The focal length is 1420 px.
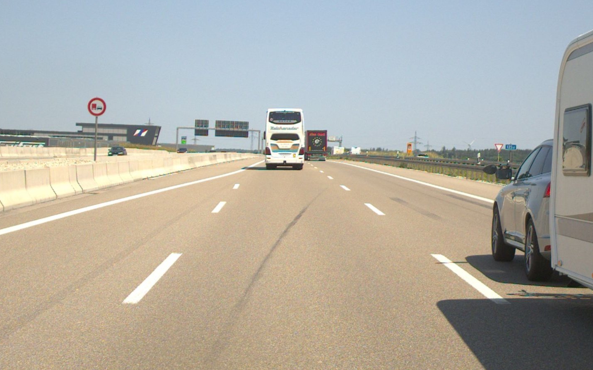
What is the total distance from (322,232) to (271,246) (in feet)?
11.5

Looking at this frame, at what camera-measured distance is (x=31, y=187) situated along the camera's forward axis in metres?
33.2

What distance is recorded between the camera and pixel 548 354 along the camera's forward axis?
1041cm

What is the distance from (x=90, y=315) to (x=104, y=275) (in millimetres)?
3607

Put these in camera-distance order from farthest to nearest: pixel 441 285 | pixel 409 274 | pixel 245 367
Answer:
pixel 409 274, pixel 441 285, pixel 245 367

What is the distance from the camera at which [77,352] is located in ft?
33.5

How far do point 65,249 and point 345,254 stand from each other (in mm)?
3858

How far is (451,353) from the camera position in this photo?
1052 centimetres

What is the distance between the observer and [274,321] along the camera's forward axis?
12.2 metres

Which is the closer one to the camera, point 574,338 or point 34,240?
point 574,338

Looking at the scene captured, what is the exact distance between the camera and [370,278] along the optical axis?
53.2 feet

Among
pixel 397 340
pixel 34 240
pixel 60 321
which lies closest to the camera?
pixel 397 340

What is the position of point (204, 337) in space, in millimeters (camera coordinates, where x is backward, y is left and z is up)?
(-11129, 722, -1191)

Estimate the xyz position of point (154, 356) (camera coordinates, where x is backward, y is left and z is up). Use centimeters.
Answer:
(-1011, 101, -121)

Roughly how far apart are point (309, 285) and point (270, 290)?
77 centimetres

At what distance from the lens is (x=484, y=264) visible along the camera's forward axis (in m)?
18.3

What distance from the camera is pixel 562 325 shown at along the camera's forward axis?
12181 millimetres

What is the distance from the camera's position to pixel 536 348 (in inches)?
422

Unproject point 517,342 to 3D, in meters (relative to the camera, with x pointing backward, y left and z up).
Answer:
(-11.07, -1.72, -1.22)

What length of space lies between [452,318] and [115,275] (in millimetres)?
4915

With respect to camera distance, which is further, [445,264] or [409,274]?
[445,264]

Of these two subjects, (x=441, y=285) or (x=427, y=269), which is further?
(x=427, y=269)

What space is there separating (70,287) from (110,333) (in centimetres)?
364
